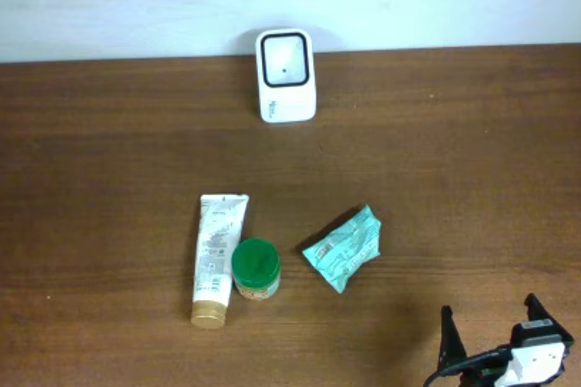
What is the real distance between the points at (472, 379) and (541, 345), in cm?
12.2
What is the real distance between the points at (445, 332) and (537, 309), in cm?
10.7
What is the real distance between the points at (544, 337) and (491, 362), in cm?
10.4
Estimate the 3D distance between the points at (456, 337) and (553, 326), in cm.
10.9
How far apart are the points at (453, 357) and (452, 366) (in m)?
0.010
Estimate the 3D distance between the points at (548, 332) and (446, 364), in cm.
12.3
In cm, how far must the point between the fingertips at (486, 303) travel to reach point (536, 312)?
5.6
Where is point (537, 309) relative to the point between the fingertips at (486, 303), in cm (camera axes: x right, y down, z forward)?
5.2, 0.5, -2.3
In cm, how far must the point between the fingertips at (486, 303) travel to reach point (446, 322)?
5.8
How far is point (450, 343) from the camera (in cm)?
71.8
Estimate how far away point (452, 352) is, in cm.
70.9
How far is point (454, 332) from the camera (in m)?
0.730
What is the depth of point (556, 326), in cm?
72.4
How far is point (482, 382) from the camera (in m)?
0.695
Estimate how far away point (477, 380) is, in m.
0.693
